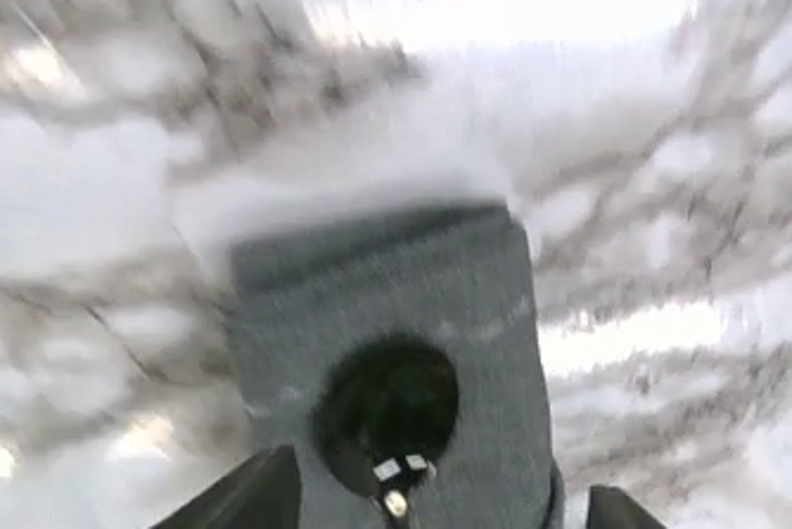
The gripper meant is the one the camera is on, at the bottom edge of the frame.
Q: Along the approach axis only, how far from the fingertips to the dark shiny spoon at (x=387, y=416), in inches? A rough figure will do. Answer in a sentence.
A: Counting only the direction the gripper points, the dark shiny spoon at (x=387, y=416) is ahead of the jaw tips by 3 inches.
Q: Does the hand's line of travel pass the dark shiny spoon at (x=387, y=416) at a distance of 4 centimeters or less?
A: no
